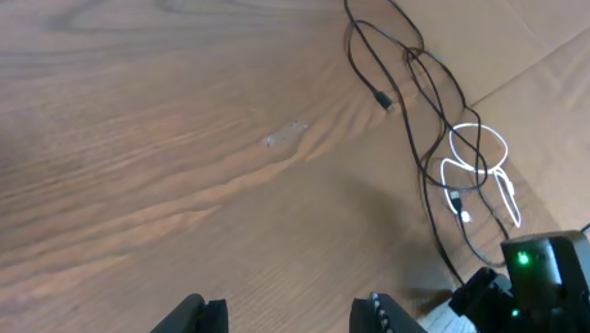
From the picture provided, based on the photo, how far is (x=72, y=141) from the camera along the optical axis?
377mm

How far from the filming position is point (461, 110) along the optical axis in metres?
0.835

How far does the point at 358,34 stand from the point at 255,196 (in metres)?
0.429

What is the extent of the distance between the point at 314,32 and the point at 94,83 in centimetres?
37.5

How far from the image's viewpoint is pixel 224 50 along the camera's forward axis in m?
0.543

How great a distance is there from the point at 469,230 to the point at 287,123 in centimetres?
34.4

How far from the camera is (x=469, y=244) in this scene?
640mm

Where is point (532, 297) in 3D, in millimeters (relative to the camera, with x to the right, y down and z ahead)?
(211, 116, 370)

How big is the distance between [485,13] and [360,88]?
32.3cm

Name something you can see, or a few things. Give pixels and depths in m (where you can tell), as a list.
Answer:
- white cable (474, 159)
- brown cardboard wall (576, 44): 0.716 m

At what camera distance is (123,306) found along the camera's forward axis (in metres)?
0.338

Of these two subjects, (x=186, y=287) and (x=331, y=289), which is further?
(x=331, y=289)

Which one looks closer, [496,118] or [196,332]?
[196,332]

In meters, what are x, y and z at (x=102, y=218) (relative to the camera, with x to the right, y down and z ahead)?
(-0.167, 0.045, 0.360)

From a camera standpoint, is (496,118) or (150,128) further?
(496,118)

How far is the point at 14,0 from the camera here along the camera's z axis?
0.411 metres

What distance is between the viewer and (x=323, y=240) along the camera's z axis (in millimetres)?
487

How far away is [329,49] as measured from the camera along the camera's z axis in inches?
26.71
